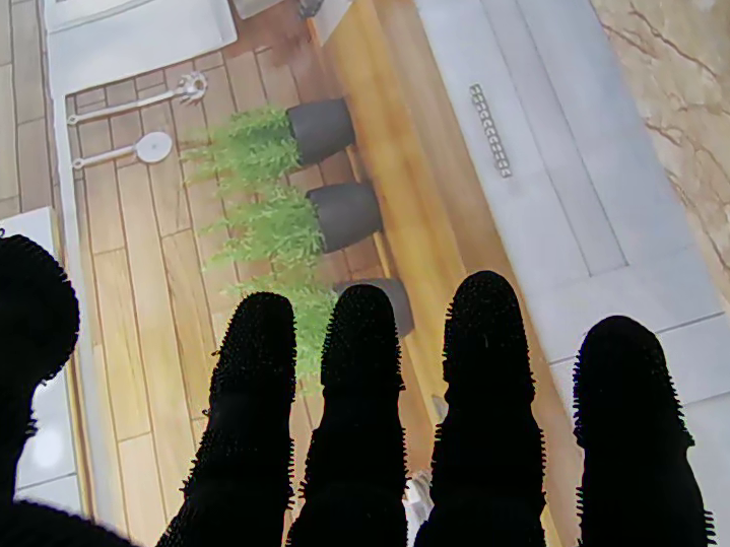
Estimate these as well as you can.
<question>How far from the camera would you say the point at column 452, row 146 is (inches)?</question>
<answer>17.3 in</answer>
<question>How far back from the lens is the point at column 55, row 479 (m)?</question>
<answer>0.384 m</answer>
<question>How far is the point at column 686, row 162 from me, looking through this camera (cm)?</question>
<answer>35.0 cm</answer>
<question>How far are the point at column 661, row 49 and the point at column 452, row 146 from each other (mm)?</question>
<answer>155 mm</answer>
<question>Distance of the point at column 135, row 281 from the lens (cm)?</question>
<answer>42.6 cm</answer>
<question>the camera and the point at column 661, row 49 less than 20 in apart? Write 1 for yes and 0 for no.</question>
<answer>1</answer>
